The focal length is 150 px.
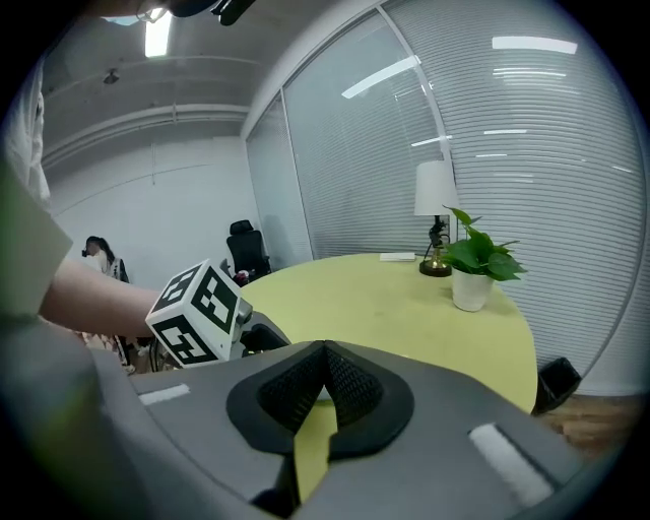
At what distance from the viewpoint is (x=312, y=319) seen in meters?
0.37

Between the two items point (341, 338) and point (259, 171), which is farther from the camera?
point (259, 171)

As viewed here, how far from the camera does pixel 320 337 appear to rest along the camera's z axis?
0.30m

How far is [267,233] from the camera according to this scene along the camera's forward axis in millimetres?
2027

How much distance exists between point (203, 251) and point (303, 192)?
1675 millimetres

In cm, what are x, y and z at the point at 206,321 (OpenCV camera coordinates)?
(-9.6, 4.9, 10.1)

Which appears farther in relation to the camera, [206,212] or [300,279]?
[206,212]

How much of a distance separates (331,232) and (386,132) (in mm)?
742

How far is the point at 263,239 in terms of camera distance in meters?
2.21

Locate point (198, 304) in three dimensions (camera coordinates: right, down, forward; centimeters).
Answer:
(-10.2, 3.5, 10.1)

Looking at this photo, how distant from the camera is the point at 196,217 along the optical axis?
169.1cm

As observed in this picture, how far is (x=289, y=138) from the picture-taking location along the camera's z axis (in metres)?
1.13

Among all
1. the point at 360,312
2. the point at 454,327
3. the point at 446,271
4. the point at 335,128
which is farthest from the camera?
the point at 335,128

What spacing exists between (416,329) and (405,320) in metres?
0.04

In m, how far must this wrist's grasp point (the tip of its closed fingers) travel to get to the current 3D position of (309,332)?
0.25

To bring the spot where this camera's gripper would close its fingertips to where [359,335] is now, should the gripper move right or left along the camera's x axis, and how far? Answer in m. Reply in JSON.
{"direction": "right", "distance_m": 0.076}

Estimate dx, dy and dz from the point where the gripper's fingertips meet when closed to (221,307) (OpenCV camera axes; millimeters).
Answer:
(-90, -10, 19)

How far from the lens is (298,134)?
1.06 metres

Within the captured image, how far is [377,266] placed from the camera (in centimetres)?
65.2

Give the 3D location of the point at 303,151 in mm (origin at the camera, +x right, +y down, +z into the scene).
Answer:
(-179, -890, 1085)

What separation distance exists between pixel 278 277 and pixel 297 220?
2.713ft

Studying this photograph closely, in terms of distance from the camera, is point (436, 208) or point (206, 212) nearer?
point (436, 208)

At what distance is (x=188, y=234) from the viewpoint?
1.65 metres

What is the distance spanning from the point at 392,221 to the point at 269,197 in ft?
4.85

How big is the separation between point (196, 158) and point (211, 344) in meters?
2.70

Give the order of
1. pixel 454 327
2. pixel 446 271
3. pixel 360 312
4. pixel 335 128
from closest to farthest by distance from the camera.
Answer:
pixel 454 327 < pixel 360 312 < pixel 446 271 < pixel 335 128

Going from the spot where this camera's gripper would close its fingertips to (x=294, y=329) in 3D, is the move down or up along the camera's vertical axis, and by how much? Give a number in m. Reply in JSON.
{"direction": "down", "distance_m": 0.110}
